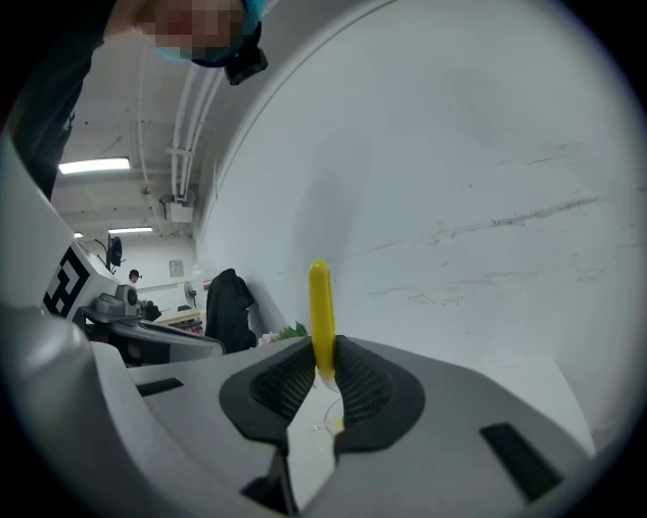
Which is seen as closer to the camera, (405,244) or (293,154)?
(405,244)

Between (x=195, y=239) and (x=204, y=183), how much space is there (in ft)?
7.184

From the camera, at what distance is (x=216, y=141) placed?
1.547m

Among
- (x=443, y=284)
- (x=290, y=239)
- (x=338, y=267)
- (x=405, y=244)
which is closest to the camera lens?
(x=443, y=284)

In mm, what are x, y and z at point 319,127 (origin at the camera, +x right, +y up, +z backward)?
(-16, 484, -466)

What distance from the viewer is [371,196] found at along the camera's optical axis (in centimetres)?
37.6

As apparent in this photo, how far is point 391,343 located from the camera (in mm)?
365

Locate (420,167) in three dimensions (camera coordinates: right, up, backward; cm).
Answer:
(21.9, 20.9, -28.4)

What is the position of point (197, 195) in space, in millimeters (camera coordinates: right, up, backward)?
(-2563, 1290, -2518)

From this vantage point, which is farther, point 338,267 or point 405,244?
point 338,267

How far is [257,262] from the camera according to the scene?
0.854m

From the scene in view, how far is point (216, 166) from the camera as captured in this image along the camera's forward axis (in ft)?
4.988

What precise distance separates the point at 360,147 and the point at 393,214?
22.1 centimetres

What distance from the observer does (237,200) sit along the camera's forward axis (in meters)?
1.032

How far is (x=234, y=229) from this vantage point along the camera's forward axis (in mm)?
1104

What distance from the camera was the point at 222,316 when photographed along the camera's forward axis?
0.618m

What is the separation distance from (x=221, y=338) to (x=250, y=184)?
871mm

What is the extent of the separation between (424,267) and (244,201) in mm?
1057

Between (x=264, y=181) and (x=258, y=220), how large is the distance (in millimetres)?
213

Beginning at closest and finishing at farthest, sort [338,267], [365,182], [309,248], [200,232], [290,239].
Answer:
[365,182] → [338,267] → [309,248] → [290,239] → [200,232]

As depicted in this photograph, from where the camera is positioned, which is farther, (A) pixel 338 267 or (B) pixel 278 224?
(B) pixel 278 224

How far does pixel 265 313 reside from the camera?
33.52 inches

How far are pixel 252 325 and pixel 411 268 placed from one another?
3.660ft
